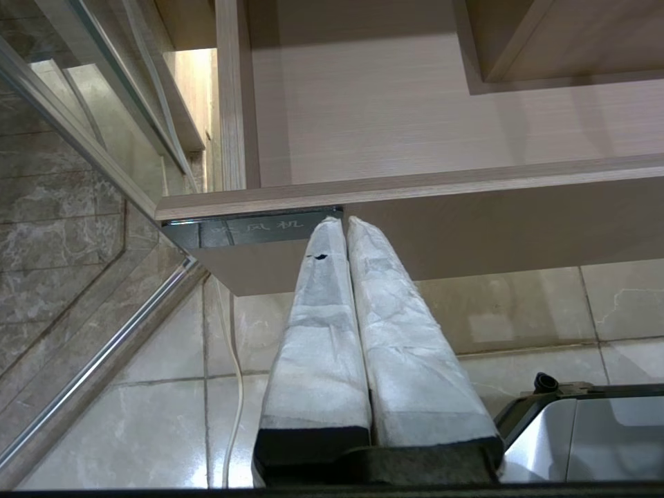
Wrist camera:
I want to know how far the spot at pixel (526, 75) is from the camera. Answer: Roughly 49.4 centimetres from the viewpoint.
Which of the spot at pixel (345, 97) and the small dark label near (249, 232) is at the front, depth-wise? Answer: The small dark label near (249, 232), I think.
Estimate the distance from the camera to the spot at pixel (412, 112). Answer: Approximately 48.0 centimetres.
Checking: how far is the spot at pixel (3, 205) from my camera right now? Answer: Around 64.3 centimetres.
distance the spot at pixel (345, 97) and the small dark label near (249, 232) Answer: About 27.4 centimetres.
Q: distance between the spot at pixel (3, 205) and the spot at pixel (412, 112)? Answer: 60.0 centimetres
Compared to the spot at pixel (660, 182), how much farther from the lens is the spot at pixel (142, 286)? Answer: My estimate is 34.2 centimetres.
